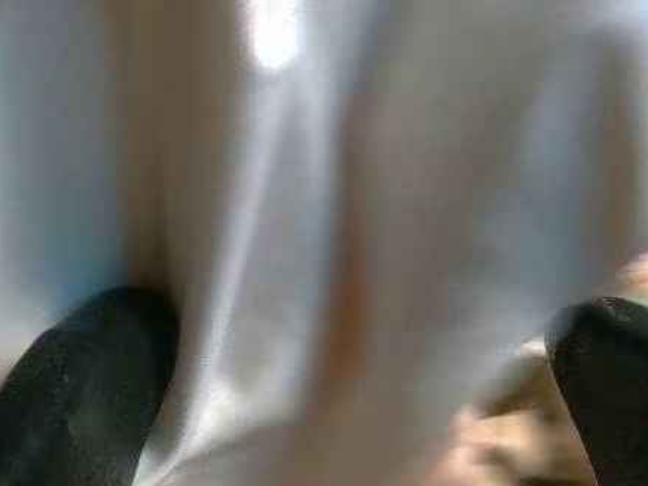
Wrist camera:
Operator: Not the pixel distance, the real one: how far is the spot at pixel (x=222, y=234) from the spot at pixel (x=0, y=409)?
Robot: Just about 3.4 cm.
Operator: What's the camera depth reading for the spot at pixel (x=266, y=158)?
Robot: About 7.6 cm from the camera.
Operator: Let me know whether the spot at pixel (x=621, y=186) is farther from the camera than 4 cm.
Robot: yes
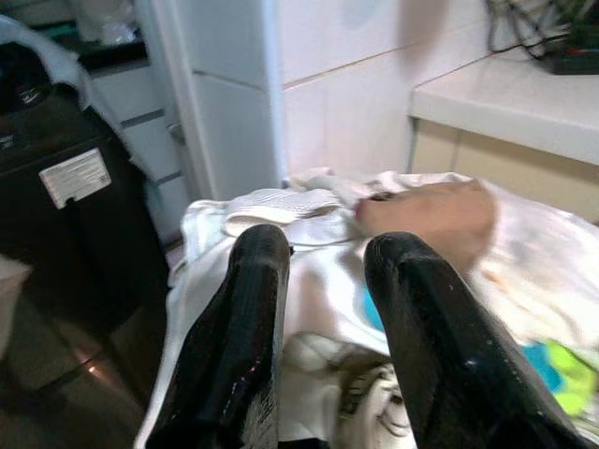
Operator: Not the pixel distance, the real one: how far is the spot at pixel (x=255, y=229) from the spot at pixel (x=512, y=341)?
Robot: Just about 6.3 cm.
Operator: What's the camera depth reading for the spot at pixel (x=313, y=382)?
Robot: About 21.4 cm from the camera.
Operator: Let me know whether the spot at pixel (x=55, y=201) is farther from the camera than 20 cm.
Robot: yes
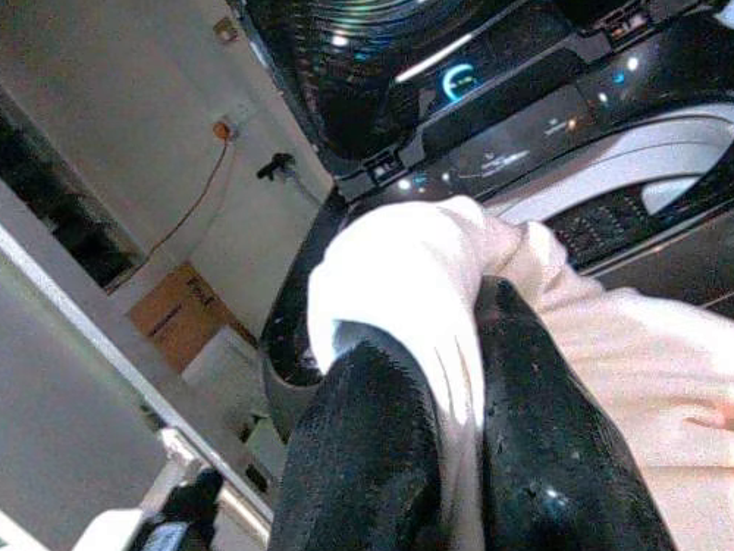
Operator: Not the pixel distance, the real one: how far is the spot at pixel (x=400, y=113) from the spot at pixel (x=375, y=391)?
Robot: Just about 75.5 cm.
Operator: What's the camera depth reading for the spot at pixel (x=375, y=391)?
Robot: About 6.3 cm from the camera.
Operator: Let me know whether the spot at pixel (x=555, y=157) is farther from the camera than 40 cm.
Robot: yes
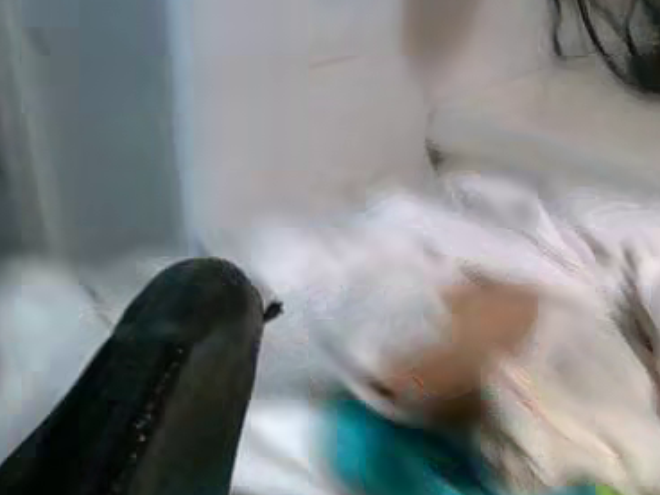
Operator: Not the pixel distance, the real one: how far is the spot at pixel (x=415, y=199) from the spot at pixel (x=38, y=436)?
Robot: Just about 21.8 cm.
Operator: What's the camera depth reading for the spot at pixel (x=286, y=271)?
Robot: About 22.7 cm from the camera.
Operator: Let me know whether the spot at pixel (x=106, y=115) is farther from the camera than 60 cm.
Robot: no
